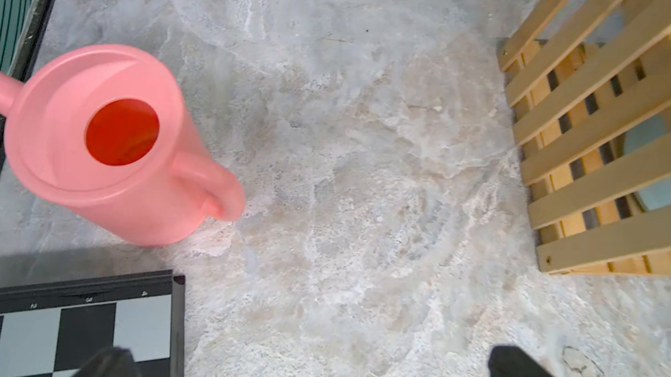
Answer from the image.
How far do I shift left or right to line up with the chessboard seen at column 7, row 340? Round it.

Left 19 cm

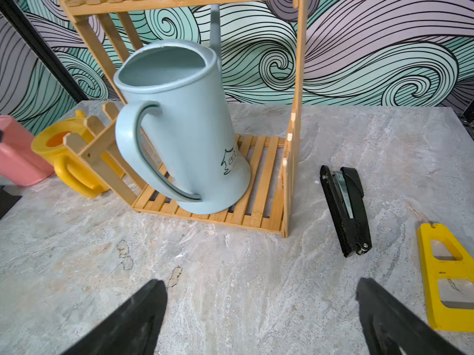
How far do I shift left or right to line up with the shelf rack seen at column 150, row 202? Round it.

Left 20 cm

